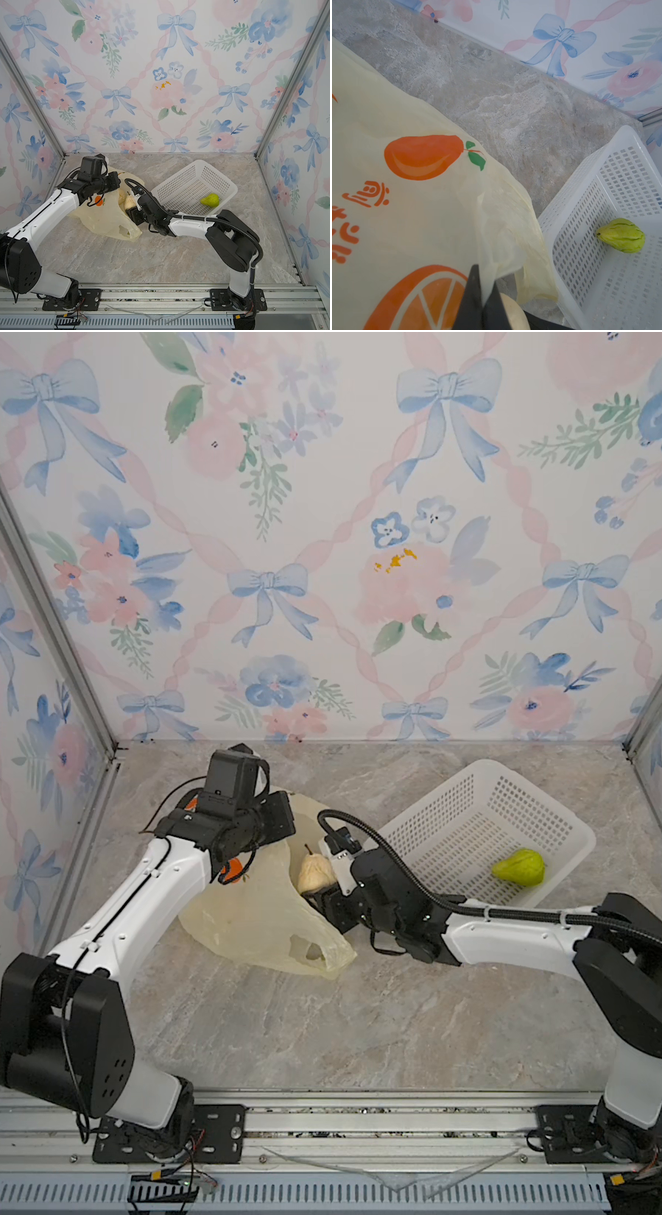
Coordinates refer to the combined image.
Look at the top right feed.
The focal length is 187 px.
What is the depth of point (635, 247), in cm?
38.2
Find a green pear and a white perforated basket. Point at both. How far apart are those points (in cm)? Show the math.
Green pear: at (623, 235), depth ≈ 39.1 cm
White perforated basket: at (579, 227), depth ≈ 40.0 cm
Difference in the image plane ≈ 8.7 cm
Depth difference = 40.0 - 39.1 = 0.9 cm
Distance = √(difference in the image plane² + depth difference²) = √(8.7² + 0.9²) = 8.7 cm
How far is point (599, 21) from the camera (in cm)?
35.9
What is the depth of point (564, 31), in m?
0.380
